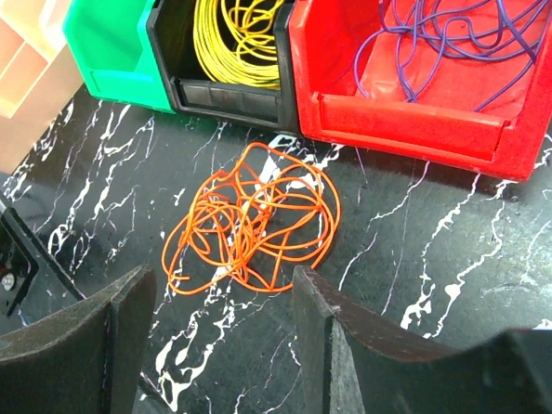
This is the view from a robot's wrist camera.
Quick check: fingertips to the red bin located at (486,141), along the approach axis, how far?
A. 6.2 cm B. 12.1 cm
A.
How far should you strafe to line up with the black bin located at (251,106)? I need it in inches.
0.6 in to the right
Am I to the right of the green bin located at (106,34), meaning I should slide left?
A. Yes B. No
A.
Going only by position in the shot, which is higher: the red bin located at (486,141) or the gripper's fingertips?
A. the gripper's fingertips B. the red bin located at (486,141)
B.
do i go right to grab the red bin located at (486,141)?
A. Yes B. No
A.
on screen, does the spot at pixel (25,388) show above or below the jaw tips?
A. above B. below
B.
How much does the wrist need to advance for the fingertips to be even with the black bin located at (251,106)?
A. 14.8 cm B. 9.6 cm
A.
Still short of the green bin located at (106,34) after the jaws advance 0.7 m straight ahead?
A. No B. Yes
A.
